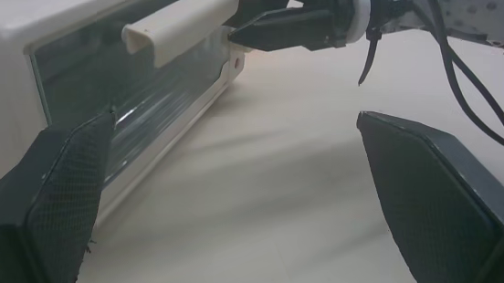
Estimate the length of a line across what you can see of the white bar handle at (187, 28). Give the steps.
True size ≈ 3.0 cm
Edge pixels: (174, 3), (195, 44)
Apparent size = √((195 − 174)² + (44 − 3)²) = 46 px
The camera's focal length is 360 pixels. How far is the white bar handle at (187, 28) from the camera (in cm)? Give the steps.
Depth = focal length × true size / apparent size = 360 × 3.0 / 46 = 23.5 cm
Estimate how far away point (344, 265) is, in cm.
25.2
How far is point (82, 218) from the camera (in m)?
0.08
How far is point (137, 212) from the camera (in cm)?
28.6
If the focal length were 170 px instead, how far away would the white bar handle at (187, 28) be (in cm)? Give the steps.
Depth = focal length × true size / apparent size = 170 × 3.0 / 46 = 11.1 cm
